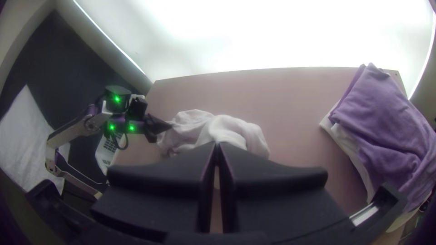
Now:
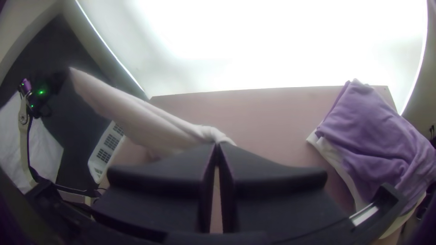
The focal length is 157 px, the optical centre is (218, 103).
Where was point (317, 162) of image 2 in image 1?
[330, 148]
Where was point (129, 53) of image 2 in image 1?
[128, 39]
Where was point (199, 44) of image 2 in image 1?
[201, 24]
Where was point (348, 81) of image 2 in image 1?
[363, 65]
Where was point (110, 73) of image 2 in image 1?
[110, 60]
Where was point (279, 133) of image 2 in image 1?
[290, 116]
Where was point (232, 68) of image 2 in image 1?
[237, 47]
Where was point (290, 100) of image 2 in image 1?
[301, 81]
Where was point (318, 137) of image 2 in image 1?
[332, 123]
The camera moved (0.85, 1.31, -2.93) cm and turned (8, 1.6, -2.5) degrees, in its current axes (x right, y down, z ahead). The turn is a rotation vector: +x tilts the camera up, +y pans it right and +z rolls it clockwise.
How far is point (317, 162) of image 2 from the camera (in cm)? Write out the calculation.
In image 1: (330, 148)
Lens distortion: too large to triangulate
Estimated depth ~ 30.1 cm
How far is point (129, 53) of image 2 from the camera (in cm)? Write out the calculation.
In image 1: (128, 39)
Lens distortion: too large to triangulate
Estimated depth ~ 92.8 cm
